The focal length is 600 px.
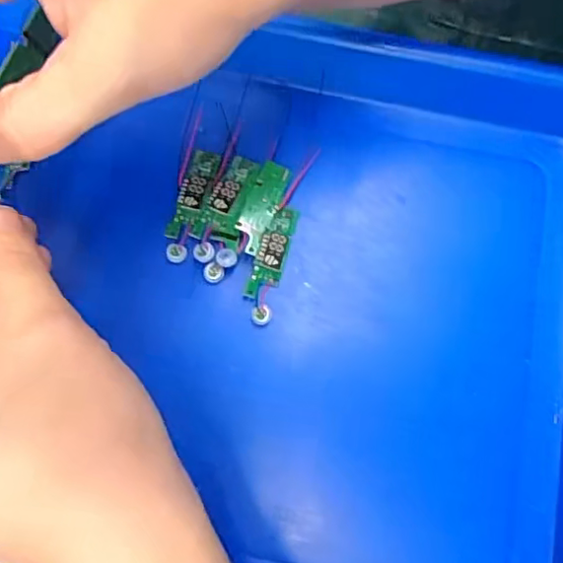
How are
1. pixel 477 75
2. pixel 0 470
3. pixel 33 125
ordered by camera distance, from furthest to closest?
pixel 477 75, pixel 33 125, pixel 0 470

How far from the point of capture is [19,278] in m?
0.163

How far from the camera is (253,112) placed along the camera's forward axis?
0.262 metres

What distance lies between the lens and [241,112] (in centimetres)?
26.3

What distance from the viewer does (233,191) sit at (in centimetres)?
25.1

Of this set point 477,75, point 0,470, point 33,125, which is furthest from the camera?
point 477,75

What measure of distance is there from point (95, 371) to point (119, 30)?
0.289ft

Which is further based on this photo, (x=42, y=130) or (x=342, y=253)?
(x=342, y=253)

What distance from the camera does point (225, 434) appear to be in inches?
10.07

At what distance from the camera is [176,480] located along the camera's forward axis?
15.3 cm

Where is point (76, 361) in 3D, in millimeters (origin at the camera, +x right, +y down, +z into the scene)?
(-51, 20, 149)

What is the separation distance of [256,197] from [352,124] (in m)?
0.058

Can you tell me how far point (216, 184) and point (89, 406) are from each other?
0.130 m

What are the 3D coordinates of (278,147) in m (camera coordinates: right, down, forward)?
(-0.001, -0.059, 0.258)

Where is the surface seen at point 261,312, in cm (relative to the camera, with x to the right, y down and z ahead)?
(-0.8, 1.2, 23.8)

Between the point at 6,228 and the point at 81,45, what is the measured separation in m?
0.058

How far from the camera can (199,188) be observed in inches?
10.02

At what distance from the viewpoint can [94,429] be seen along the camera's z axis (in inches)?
5.65

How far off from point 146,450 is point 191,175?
139 mm

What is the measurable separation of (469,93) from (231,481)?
0.196 m

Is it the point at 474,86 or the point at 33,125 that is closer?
the point at 33,125

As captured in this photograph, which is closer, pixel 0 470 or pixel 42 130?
pixel 0 470

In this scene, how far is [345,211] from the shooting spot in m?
0.261
